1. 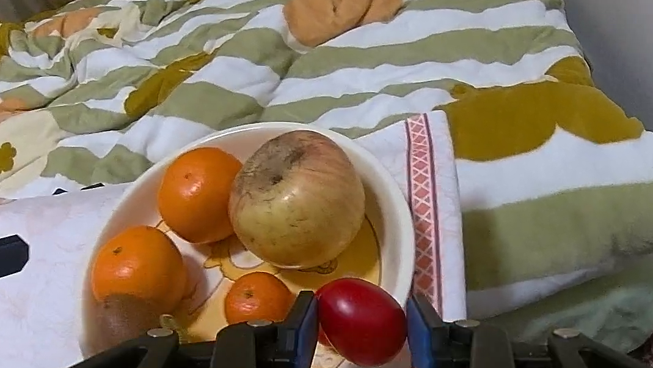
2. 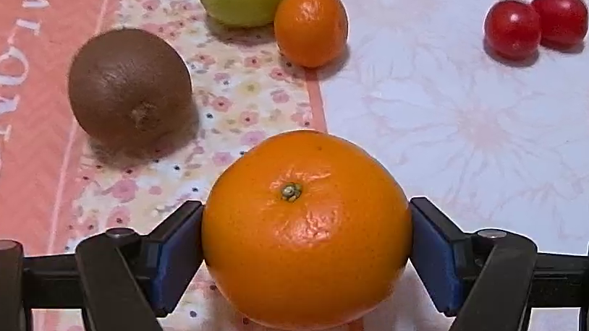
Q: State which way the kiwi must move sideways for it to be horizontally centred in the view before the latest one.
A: Right
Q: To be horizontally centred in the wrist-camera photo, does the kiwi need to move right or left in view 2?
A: Right
